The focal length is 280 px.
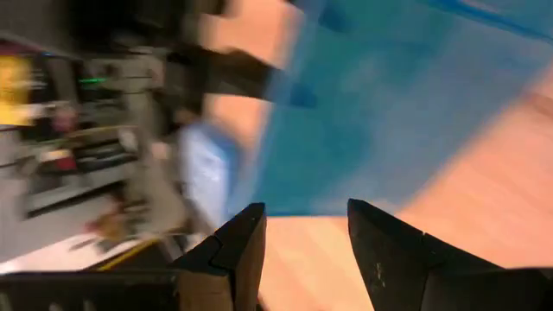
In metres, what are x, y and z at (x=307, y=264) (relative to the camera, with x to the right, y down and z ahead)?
(0.037, 0.140, 0.368)

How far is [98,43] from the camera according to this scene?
0.131m

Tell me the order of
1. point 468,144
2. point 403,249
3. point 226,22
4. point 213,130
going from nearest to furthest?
point 403,249, point 468,144, point 226,22, point 213,130

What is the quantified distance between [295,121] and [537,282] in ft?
0.326

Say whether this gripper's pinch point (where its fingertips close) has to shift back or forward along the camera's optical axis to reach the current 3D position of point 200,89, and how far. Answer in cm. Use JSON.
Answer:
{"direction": "forward", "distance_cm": 4.8}

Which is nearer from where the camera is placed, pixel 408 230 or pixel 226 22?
pixel 408 230

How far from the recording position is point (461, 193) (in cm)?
19.4

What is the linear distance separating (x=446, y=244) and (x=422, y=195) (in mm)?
167

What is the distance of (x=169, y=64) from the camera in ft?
0.507

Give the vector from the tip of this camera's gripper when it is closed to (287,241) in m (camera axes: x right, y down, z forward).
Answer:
(0.002, 0.097, 0.281)

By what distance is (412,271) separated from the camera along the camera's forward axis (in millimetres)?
63

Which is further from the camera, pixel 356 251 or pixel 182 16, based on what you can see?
pixel 182 16

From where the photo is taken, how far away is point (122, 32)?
0.140m

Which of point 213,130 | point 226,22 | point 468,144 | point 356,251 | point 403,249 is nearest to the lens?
point 403,249

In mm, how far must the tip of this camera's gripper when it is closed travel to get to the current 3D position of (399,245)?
46

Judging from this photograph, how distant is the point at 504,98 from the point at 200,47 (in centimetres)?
17.9

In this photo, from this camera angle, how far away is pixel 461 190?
0.194 m

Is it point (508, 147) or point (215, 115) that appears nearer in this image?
point (508, 147)

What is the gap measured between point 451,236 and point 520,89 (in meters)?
0.110

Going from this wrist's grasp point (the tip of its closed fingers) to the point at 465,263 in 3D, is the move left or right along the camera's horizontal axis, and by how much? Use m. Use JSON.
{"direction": "right", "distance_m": 0.029}

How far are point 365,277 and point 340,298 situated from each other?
277mm

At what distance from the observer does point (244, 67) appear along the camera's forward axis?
169mm

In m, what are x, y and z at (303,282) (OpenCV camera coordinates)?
(0.035, 0.171, 0.386)

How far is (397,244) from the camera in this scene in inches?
2.71

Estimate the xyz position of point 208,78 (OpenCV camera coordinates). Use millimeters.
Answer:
(-39, -44, 154)

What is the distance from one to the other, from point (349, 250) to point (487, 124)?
183 millimetres

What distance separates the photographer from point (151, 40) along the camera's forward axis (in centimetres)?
14.8
